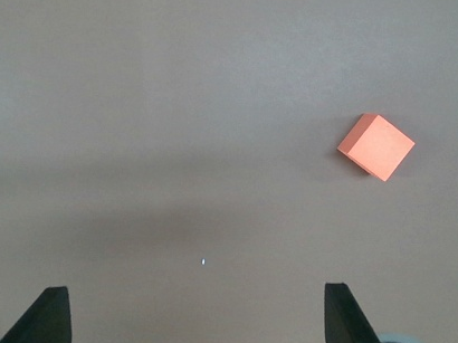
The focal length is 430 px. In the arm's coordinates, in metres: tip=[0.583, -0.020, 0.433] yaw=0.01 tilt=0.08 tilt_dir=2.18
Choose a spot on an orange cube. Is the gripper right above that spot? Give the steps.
Orange cube: at (375, 144)
Going straight down, the gripper lands at: (230, 162)
Error right in the image ≈ 0.182 m
Error up in the image ≈ 0.027 m
Image right, in the arm's axes = (cos(yaw), sin(yaw)) = (cos(0.01), sin(0.01)) = (1.000, 0.010)
Image up, in the arm's axes = (-sin(yaw), cos(yaw)) = (-0.010, 1.000)
Move = error right × image right + error up × image up = 0.182 × (1.000, 0.010) + 0.027 × (-0.010, 1.000) = (0.182, 0.029) m
Target = tip + move = (0.583, -0.020) + (0.182, 0.029) = (0.765, 0.009) m
Distance to move = √(0.182² + 0.029²) = 0.184 m
Lined up (within 0.02 m)? 0.184 ≥ 0.02, so no
